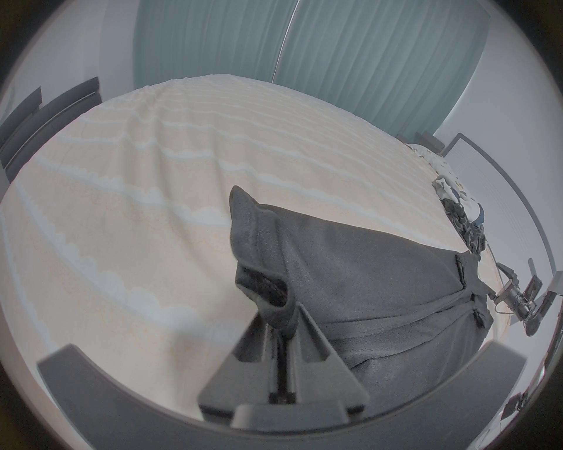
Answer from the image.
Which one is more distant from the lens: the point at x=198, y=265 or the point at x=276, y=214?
the point at x=276, y=214
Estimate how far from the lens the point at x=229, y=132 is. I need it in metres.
0.204 m
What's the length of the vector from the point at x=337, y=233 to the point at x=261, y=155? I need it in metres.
0.136 m
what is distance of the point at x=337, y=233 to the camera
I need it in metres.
0.141 m
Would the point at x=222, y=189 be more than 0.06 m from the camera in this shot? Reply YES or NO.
YES
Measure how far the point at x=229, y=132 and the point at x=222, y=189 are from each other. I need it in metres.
0.130 m
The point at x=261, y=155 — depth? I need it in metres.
0.189 m
